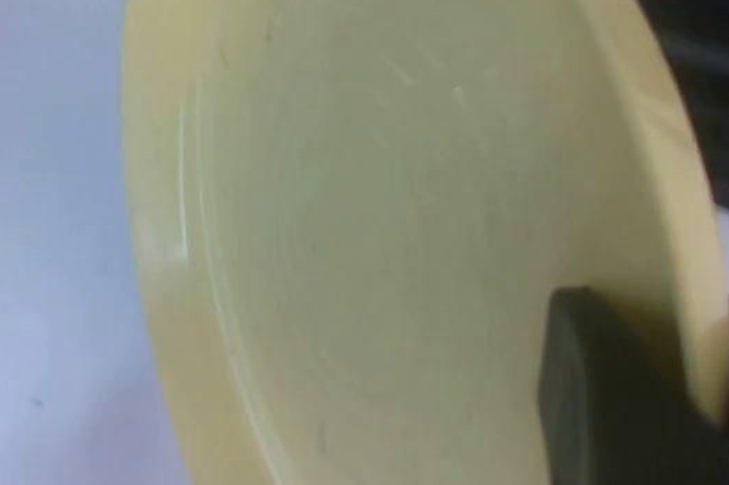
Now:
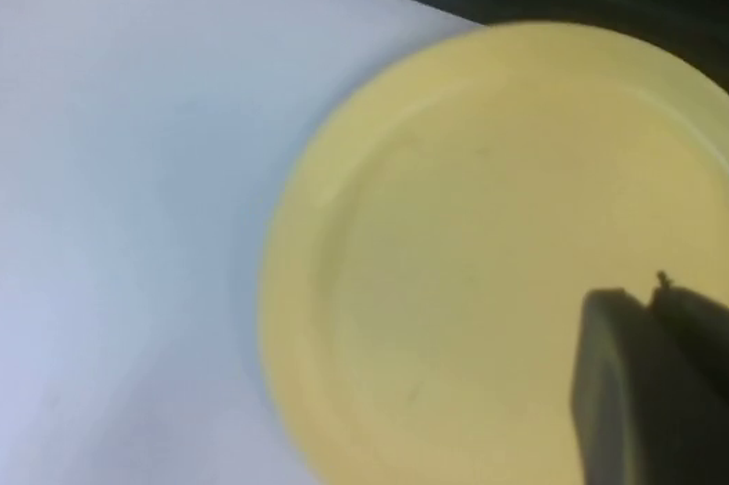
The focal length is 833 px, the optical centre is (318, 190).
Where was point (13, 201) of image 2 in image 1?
[16, 221]
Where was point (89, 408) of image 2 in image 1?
[93, 404]
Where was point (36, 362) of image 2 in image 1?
[43, 365]
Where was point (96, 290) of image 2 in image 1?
[96, 300]
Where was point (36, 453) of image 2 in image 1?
[46, 446]
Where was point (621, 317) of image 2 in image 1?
on the gripper
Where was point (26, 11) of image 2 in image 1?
[23, 49]
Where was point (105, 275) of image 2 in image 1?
[105, 286]
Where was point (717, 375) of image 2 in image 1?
on the gripper
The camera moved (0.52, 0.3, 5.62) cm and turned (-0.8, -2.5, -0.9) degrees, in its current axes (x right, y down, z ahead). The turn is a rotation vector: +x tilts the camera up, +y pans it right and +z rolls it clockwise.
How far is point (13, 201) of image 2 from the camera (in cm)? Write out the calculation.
Same point in image 1: (16, 221)
Lens distortion: small
With the camera's turn undone = (16, 221) rotated by (0.8, 2.5, 0.9) degrees = (56, 205)
Parallax in x = 56 - 13 = 43 px
Pixels from centre = 56 - 318 = -262 px
Depth = (focal length * move right - pixels from centre * move ahead) / parallax = (833 * 0.52 - (-262) * 5.62) / 43 = (433.16 - (-1472.44)) / 43 = 1905.6 / 43 = 44.3 cm
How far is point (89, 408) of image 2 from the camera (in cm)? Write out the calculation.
Same point in image 1: (93, 404)
Lens distortion: small
With the camera's turn undone = (93, 404) rotated by (0.8, 2.5, 0.9) degrees = (129, 386)
Parallax in x = 129 - 89 = 40 px
Pixels from centre = 129 - 318 = -189 px
Depth = (focal length * move right - pixels from centre * move ahead) / parallax = (833 * 0.52 - (-189) * 5.62) / 40 = (433.16 - (-1062.18)) / 40 = 1495.34 / 40 = 37.4 cm
